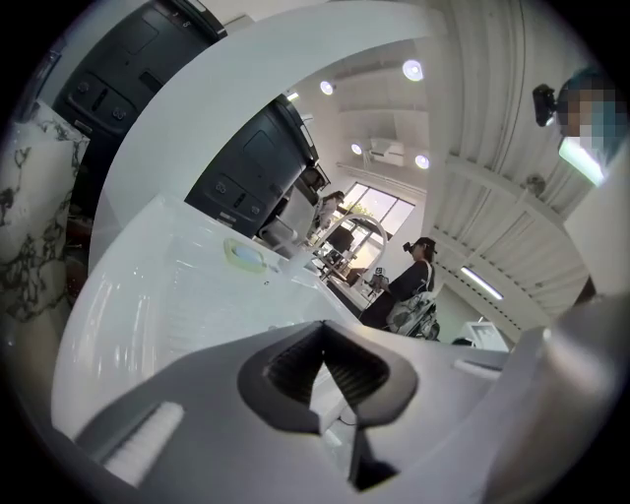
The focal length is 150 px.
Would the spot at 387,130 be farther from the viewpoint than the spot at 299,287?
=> Yes.
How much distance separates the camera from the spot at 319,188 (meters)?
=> 1.34
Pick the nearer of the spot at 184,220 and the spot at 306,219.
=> spot at 184,220
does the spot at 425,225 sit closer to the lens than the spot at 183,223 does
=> No.
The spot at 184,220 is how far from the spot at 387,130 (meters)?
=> 6.23
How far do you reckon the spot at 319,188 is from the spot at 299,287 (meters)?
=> 1.09
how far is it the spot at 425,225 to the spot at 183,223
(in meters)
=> 3.57
